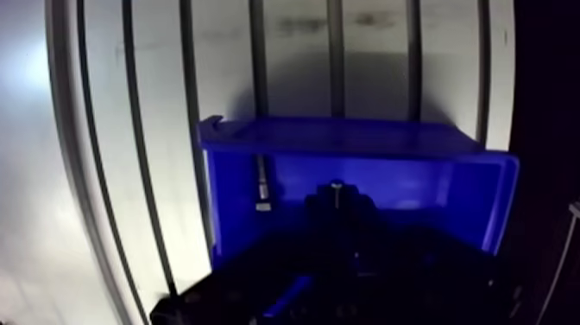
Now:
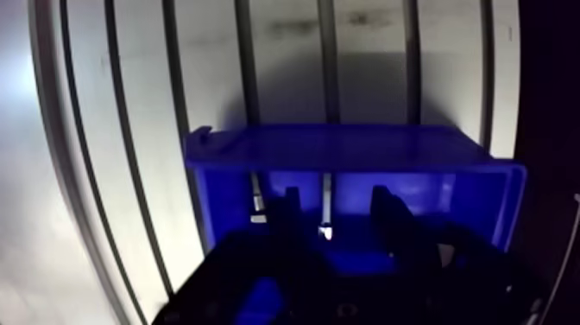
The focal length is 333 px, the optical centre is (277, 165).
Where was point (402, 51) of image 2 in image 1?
[405, 51]
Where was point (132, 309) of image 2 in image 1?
[131, 300]
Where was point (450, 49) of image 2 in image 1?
[449, 51]
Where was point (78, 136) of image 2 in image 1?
[87, 123]
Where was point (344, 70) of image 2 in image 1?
[350, 67]
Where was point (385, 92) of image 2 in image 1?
[387, 89]
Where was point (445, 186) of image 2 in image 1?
[443, 179]
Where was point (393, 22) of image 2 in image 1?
[396, 23]
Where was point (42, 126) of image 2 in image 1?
[52, 112]
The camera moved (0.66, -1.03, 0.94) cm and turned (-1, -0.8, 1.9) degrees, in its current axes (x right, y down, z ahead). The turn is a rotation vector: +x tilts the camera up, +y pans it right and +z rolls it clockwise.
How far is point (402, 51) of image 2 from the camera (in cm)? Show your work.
Match in image 1: (405, 51)
Lens distortion: too large to triangulate
Depth ≈ 17.6 cm
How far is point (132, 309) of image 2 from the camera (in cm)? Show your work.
Match in image 1: (131, 300)
Lens distortion: too large to triangulate
Depth ≈ 30.7 cm
